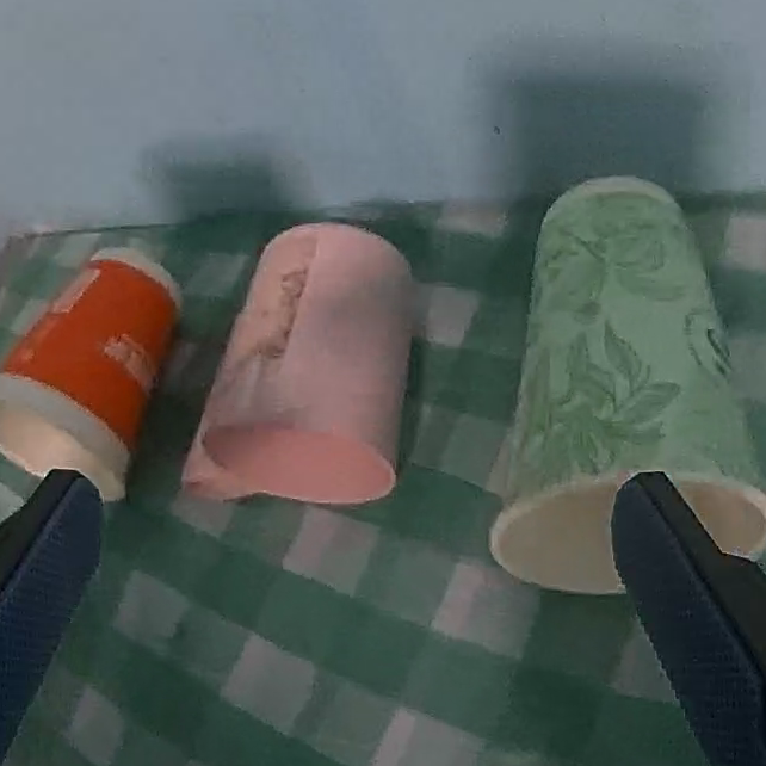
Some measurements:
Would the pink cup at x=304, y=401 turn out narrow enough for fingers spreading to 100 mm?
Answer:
Yes.
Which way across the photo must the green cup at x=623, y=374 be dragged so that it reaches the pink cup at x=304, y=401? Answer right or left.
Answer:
Left.
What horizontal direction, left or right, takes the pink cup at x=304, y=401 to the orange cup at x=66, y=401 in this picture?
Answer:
Left.
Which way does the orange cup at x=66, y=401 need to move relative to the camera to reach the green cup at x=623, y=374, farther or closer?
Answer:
Closer.
